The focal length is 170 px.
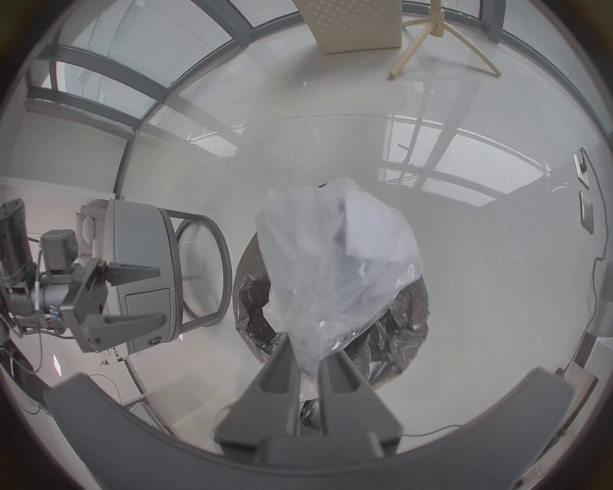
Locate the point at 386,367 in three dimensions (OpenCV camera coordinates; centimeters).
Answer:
(8.2, 12.4, 13.3)

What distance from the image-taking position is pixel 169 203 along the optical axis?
0.770 m

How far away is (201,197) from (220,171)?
0.149m

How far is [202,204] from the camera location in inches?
24.71

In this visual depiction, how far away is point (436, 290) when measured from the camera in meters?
0.313

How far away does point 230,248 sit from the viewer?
0.550 meters

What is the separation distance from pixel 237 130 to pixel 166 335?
77.2 cm

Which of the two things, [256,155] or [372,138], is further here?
[256,155]

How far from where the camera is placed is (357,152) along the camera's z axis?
39.0 cm

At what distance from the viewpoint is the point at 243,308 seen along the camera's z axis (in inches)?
8.27

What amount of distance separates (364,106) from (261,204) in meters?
0.430

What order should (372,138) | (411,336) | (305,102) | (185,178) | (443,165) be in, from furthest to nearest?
(185,178) > (305,102) > (372,138) > (443,165) > (411,336)

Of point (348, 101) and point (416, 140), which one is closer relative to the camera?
point (416, 140)

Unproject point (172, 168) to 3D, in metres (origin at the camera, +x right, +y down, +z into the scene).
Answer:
(-0.829, -0.471, 0.792)

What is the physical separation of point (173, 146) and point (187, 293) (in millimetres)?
973

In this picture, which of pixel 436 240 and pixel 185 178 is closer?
pixel 436 240

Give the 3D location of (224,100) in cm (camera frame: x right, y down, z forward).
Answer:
(-42.5, -74.9, 63.1)

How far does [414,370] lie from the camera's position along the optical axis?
31.5 cm

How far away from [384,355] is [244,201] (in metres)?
0.553

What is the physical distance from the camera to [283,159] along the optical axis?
0.474 metres

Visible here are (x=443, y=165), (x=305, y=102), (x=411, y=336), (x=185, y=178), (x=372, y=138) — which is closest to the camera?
(x=411, y=336)

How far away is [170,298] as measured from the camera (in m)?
0.337

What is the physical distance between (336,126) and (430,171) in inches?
11.13
